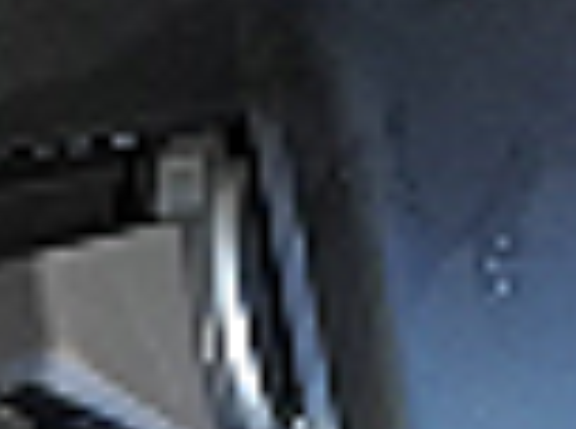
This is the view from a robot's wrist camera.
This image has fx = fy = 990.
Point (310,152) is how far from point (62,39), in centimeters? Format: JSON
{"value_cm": 13.8}
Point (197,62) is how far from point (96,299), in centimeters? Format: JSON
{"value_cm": 20.1}
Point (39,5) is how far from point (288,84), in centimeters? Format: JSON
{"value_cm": 13.8}
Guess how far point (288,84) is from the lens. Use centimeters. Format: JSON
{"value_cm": 40.7}
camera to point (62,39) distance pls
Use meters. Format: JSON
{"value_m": 0.455}
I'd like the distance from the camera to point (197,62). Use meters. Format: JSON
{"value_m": 0.442}
